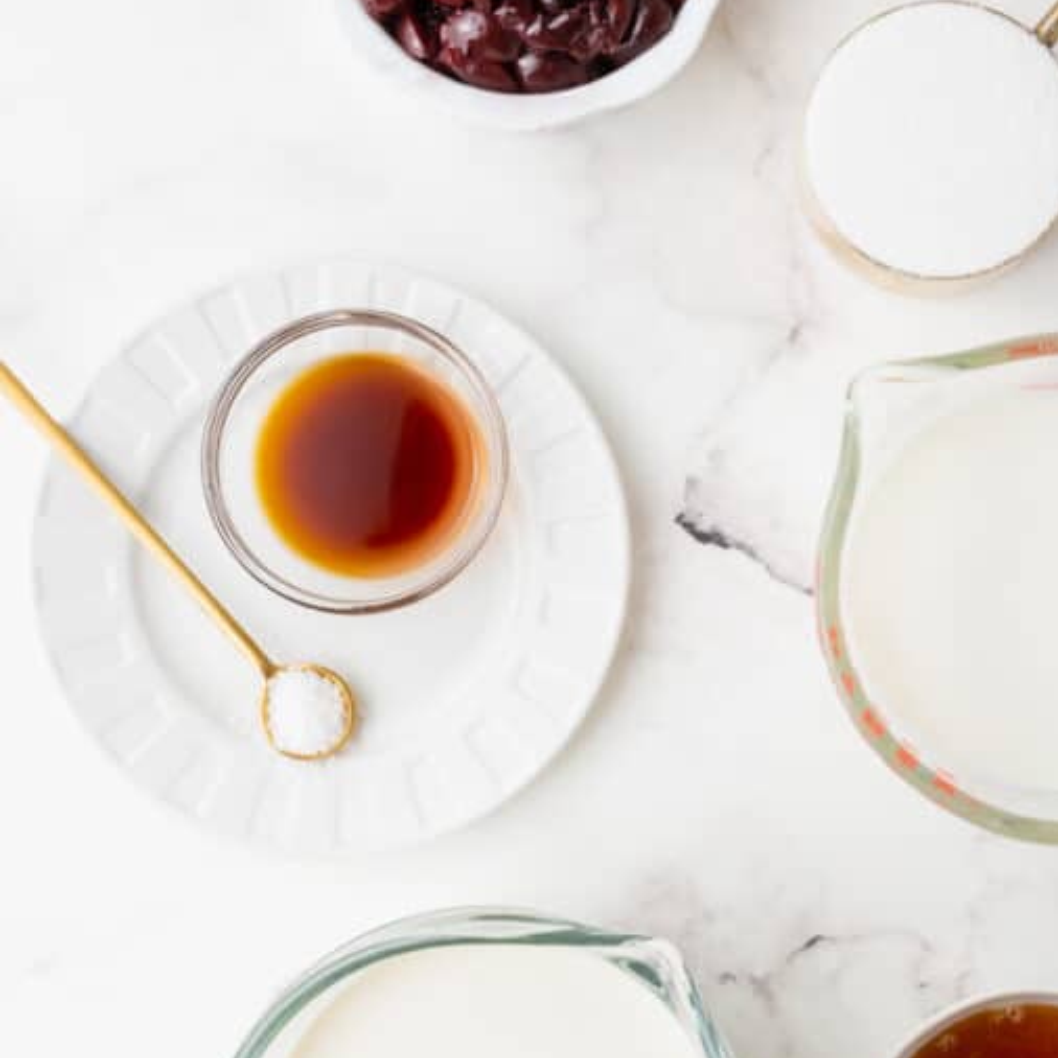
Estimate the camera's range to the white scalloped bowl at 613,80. Roughly 79.9 cm
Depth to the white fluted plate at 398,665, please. Roughly 81.3 cm
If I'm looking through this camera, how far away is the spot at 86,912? Roughly 82.1 cm
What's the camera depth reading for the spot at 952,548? Roughly 75.8 cm
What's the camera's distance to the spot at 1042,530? Roughly 75.7 cm
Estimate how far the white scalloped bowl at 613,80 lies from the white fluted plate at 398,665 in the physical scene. Roughly 16.6 cm
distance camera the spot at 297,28 Roughly 83.5 cm
